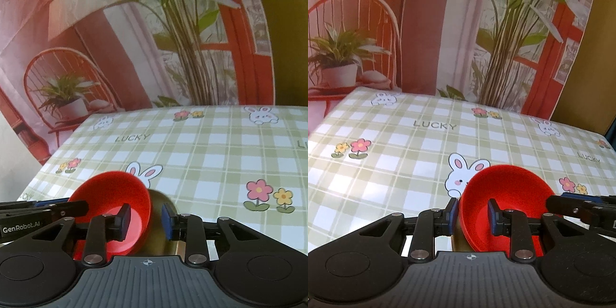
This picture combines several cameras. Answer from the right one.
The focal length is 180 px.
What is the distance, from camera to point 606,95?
0.46 metres

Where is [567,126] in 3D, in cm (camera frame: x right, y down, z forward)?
(35.9, -9.7, 52.1)

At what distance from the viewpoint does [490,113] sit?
464mm

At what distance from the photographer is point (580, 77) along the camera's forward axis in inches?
17.68

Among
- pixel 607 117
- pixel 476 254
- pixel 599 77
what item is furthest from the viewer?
pixel 607 117

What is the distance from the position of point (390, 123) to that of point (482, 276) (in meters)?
0.37

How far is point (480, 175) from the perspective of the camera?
0.18 metres

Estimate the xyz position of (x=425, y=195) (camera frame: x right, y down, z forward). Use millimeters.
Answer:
(-54, 60, 250)

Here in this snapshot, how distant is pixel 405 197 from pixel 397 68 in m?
0.41

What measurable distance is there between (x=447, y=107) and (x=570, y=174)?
33.7 centimetres

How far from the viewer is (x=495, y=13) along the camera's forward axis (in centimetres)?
33.9

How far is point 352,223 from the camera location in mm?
192

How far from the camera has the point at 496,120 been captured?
44.3 centimetres

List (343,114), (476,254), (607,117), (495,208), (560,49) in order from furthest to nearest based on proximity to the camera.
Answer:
1. (607,117)
2. (560,49)
3. (343,114)
4. (495,208)
5. (476,254)

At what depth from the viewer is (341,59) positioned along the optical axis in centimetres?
39.4

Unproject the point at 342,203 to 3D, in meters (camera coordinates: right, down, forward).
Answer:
(-0.175, 0.070, 0.208)

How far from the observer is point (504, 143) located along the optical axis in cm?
37.4

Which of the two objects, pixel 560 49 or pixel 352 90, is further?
pixel 352 90

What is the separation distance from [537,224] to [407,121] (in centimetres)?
34.3

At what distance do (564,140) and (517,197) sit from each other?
13.19 inches

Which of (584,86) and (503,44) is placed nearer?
(503,44)

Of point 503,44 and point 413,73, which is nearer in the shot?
point 503,44

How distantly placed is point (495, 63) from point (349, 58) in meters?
0.44
